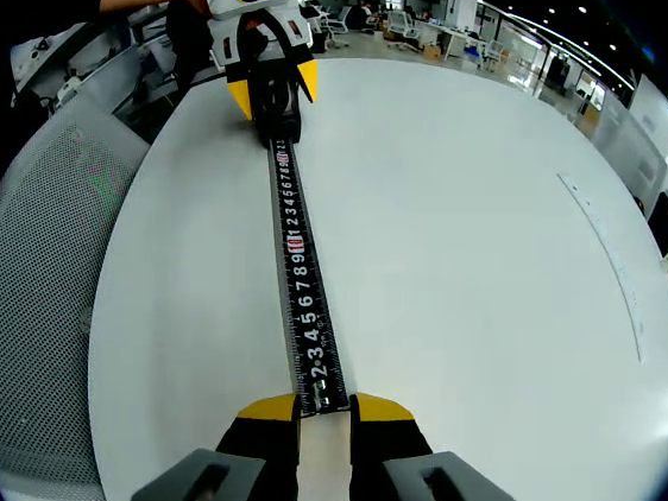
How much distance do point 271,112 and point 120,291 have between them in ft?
0.695

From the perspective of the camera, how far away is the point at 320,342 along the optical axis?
0.125m

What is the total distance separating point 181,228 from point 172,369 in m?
0.112

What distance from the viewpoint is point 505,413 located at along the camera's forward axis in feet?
0.353

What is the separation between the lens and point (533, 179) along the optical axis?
0.724ft

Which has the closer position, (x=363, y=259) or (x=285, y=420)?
(x=285, y=420)

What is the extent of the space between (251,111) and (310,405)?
0.872 ft

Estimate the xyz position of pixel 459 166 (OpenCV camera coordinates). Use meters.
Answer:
(0.124, -0.084, 0.217)

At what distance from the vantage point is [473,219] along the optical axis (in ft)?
0.603

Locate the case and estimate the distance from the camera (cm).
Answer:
[271,97], 20.7 cm

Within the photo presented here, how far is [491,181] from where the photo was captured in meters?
0.211

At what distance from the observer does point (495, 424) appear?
0.344 ft

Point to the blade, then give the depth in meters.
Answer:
(301,314), 0.136 meters

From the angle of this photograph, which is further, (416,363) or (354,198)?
(354,198)

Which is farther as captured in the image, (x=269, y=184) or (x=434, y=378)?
(x=269, y=184)

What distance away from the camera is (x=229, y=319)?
14.2 cm

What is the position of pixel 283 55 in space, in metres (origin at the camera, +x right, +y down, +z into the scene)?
(-0.047, -0.195, 0.190)

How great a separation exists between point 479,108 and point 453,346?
369 millimetres

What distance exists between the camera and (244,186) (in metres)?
0.200
